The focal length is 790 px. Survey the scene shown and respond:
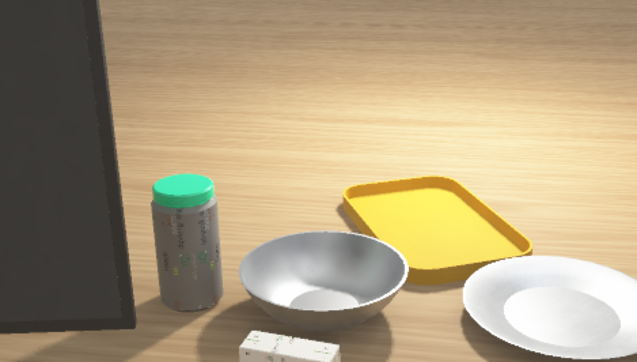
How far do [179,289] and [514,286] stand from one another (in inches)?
15.04

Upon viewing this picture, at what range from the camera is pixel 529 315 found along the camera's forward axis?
86.2 centimetres

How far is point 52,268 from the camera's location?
61.7 centimetres

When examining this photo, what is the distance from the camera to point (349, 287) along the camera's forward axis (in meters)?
0.922

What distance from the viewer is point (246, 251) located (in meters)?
1.027

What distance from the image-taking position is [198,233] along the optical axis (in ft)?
2.793

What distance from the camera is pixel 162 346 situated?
827mm

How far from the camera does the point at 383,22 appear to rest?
8.177 ft

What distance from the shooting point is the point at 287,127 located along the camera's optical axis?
1.508 m

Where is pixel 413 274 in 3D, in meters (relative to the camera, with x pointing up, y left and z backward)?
(-0.110, -0.113, -0.935)

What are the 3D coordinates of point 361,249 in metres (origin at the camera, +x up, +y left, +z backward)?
(-0.081, -0.052, -0.937)

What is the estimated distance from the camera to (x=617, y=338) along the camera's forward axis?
2.669ft

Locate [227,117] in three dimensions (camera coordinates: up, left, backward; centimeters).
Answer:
(12.4, 17.9, -156.9)
